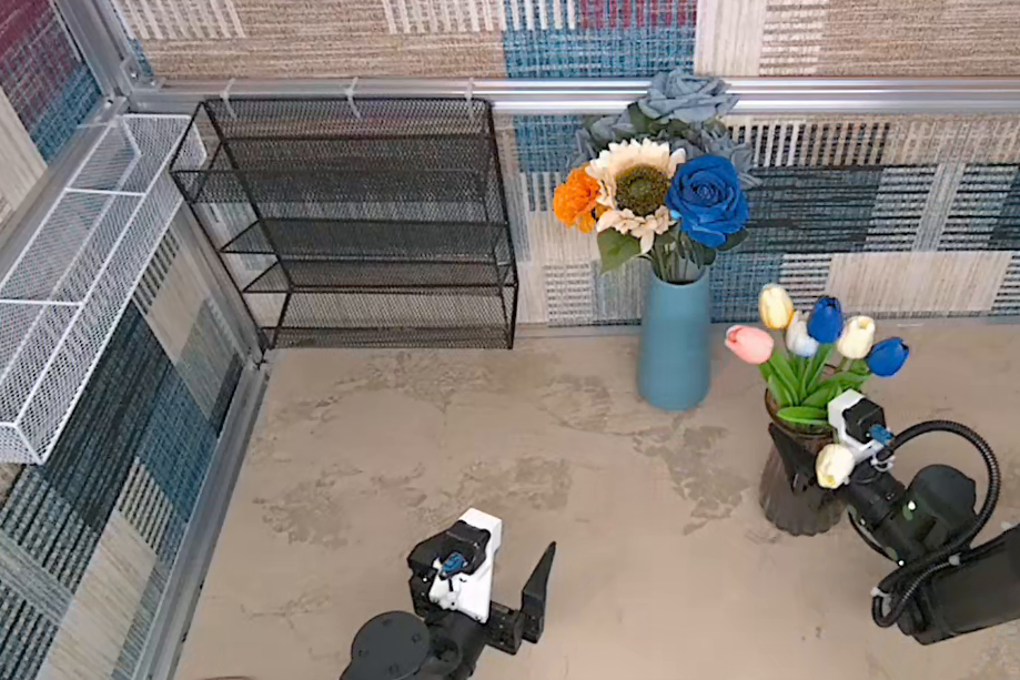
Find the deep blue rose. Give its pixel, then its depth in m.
(712, 196), 0.706 m
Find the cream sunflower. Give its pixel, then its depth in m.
(635, 189), 0.780 m
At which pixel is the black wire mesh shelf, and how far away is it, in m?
(361, 224), 1.130 m
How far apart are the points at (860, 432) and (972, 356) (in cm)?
53.1
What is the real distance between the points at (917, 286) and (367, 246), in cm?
79.5
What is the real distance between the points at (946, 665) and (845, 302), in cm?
56.4
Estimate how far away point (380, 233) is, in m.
1.147
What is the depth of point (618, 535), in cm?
102.0
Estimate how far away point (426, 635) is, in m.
0.616
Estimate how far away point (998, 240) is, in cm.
119.1
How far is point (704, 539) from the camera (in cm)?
102.5
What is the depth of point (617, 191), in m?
0.774
